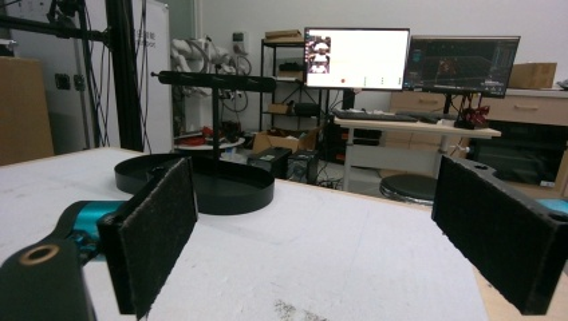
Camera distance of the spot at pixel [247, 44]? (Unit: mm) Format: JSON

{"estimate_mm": 3448}

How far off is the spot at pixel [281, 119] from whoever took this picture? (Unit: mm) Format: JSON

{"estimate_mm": 3526}

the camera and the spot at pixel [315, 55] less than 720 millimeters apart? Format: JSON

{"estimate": false}

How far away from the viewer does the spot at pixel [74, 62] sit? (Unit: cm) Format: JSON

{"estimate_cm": 185.8}

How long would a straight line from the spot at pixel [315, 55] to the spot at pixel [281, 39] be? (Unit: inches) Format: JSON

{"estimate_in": 56.6}

